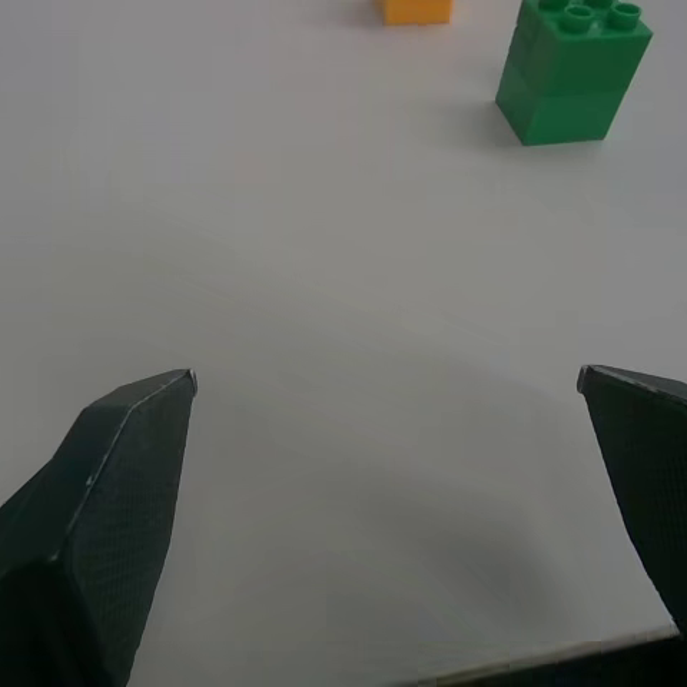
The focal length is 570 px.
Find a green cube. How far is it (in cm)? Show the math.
Pixel: (571, 69)
Opposite edges: (507, 54), (627, 87)
Size in the image = sqrt((627 - 507)^2 + (87 - 54)^2) = 124 px
Real size ≈ 3.9 cm
Distance from the camera = focal length * real size / size in the image = 570 * 3.9 / 124 = 17.9 cm
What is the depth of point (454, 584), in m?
0.093
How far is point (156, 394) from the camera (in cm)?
8.2
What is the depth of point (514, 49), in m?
0.182
